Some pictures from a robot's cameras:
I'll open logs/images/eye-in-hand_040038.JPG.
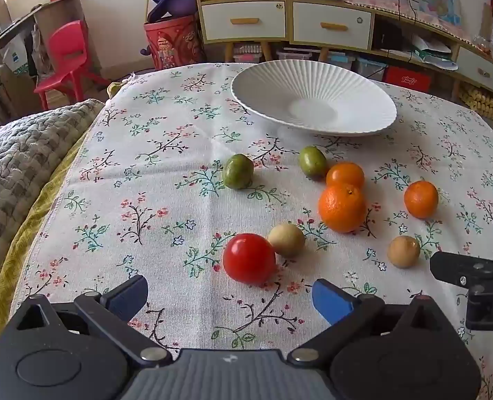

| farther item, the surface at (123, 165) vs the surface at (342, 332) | The surface at (123, 165) |
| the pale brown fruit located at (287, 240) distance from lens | 18 cm |
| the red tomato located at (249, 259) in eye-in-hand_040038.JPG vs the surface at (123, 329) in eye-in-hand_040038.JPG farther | The red tomato located at (249, 259) in eye-in-hand_040038.JPG |
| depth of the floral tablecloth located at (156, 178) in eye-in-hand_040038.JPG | 25 cm |
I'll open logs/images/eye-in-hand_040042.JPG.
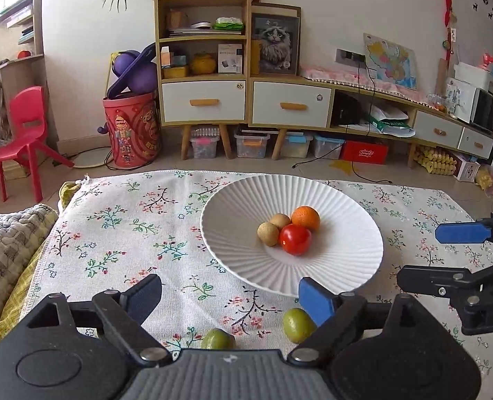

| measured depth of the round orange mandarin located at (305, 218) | 29 cm |
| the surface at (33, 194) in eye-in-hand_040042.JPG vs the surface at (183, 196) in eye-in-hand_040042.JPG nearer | The surface at (183, 196) in eye-in-hand_040042.JPG |
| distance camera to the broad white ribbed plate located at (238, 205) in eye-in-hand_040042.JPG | 32 cm |
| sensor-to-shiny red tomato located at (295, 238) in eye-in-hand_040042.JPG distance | 27 cm |
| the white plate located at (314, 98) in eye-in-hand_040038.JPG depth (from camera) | 33 cm |
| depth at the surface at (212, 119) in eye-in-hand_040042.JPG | 108 cm |
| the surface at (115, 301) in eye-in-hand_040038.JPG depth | 10 cm |
